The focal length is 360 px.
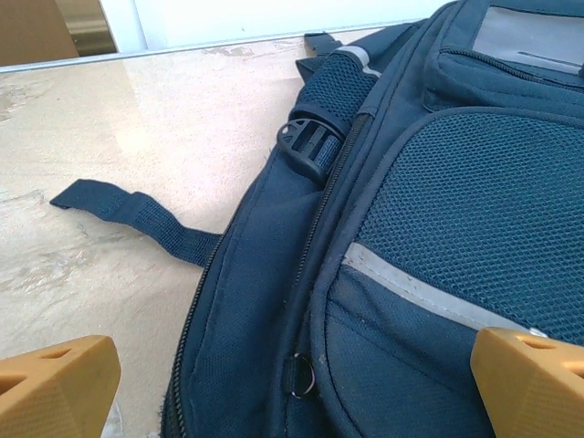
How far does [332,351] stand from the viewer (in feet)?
0.318

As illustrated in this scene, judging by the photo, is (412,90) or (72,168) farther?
(72,168)

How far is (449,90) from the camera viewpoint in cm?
17.7

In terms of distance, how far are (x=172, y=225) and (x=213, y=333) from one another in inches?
3.89

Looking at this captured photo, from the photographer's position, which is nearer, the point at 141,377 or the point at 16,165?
the point at 141,377

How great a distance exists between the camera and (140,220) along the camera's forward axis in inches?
7.81

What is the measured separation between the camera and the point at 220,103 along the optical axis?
1.001ft

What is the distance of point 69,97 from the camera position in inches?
12.45

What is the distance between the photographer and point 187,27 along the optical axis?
444mm

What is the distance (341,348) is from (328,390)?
1.2cm

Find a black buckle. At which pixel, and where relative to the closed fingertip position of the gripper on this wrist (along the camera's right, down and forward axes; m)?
[313, 147], offset (0.013, -0.071, 0.096)

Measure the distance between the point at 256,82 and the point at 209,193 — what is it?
0.146m

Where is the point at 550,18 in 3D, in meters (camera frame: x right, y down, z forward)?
(0.179, -0.135, 0.240)

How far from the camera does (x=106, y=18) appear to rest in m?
0.421

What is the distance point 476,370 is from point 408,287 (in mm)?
27

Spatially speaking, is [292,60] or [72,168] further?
[292,60]

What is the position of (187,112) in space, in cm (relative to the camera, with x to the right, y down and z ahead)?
(-8.4, -8.7, 29.6)

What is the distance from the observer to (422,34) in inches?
8.92

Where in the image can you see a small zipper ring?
(301, 373)
